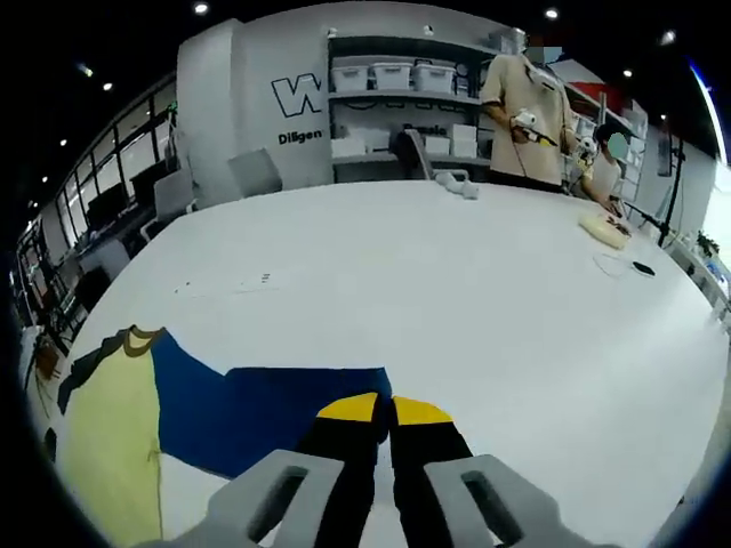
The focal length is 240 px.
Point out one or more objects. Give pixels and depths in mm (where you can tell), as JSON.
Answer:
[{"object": "shelves", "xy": [400, 96]}, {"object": "blue sleeve", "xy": [263, 418], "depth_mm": 169}]

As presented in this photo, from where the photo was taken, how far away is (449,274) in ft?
1.27

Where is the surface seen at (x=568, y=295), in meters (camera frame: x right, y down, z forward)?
(0.335, 0.016, 0.333)

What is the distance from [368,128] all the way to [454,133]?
76.5 centimetres

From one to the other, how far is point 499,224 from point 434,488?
2.042 feet

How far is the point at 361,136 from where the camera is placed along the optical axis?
1.79m

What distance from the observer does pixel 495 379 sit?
0.23m

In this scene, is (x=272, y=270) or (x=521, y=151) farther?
(x=521, y=151)

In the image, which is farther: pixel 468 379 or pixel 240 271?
pixel 240 271

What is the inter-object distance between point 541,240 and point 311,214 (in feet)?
1.99

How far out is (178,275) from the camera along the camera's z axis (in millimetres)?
416

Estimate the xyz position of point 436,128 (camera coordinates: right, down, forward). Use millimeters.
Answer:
(605, -1664, 2096)

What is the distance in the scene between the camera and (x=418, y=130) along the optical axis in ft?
6.89

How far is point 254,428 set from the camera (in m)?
0.17

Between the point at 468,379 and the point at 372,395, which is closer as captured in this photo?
the point at 372,395

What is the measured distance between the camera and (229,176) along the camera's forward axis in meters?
1.84

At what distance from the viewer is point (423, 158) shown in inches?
47.41

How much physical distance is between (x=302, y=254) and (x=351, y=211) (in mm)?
226
